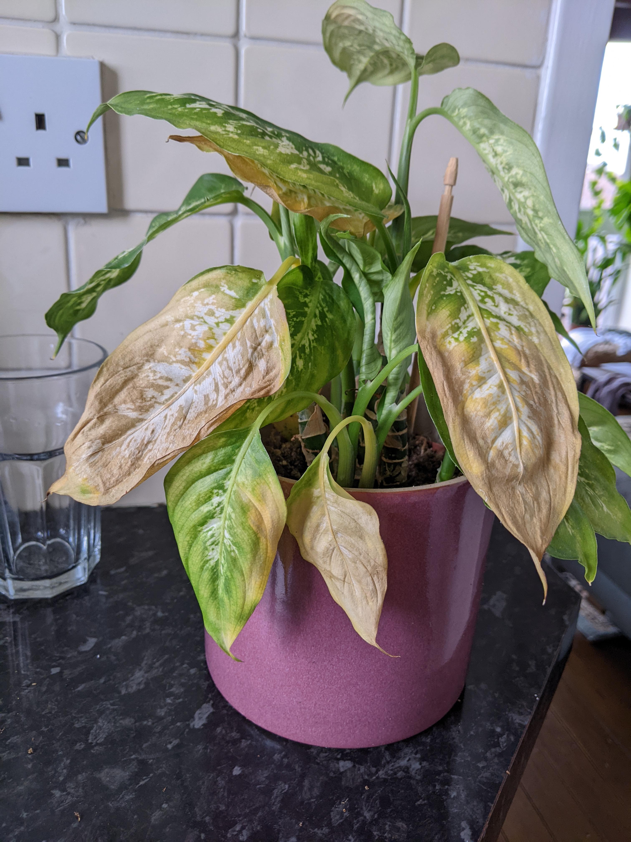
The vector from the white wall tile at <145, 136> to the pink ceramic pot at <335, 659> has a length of 0.35 meters.
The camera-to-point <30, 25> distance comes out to 0.49 meters.
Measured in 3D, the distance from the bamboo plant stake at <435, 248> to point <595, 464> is 0.12 meters.
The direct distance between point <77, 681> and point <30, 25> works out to 0.38 meters.
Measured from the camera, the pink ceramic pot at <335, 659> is 0.36 meters away.
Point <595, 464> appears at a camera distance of 0.34 meters.
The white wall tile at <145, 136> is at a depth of 0.53 meters.
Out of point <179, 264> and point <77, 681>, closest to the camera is point <77, 681>.
